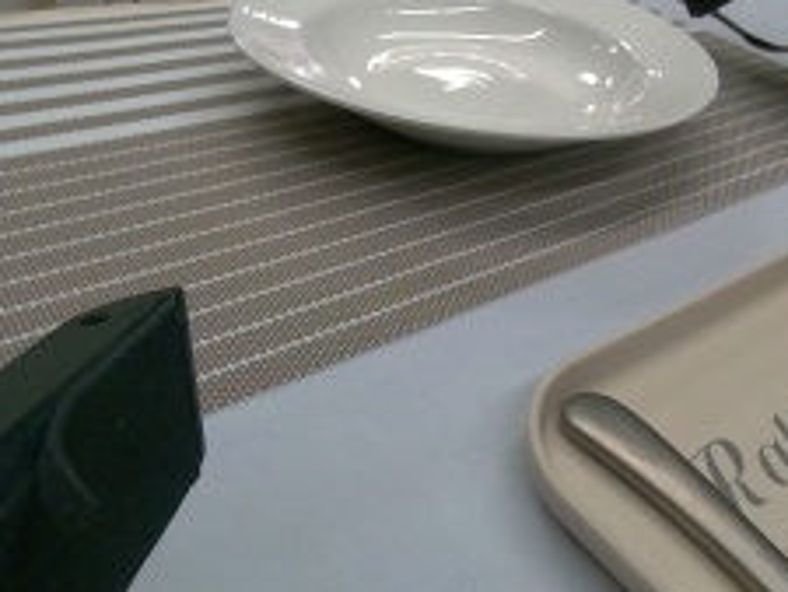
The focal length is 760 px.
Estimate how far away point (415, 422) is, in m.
0.197
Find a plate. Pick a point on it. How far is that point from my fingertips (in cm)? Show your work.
Where the fingertips would meet: pixel (557, 314), depth ≈ 11.2 cm
Plate: pixel (478, 47), depth ≈ 39.5 cm
Forward = object depth − fingertip depth = 39.5 − 11.2 = 28.3 cm
Right of the fingertips ≈ -1.6 cm
Down from the fingertips ≈ -13.4 cm
Straight-line distance = √(forward² + right² + down²) = √(28.3² + (-1.6)² + (-13.4)²) = 31.4 cm
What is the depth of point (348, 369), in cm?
20.9
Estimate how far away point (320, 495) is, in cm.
17.6
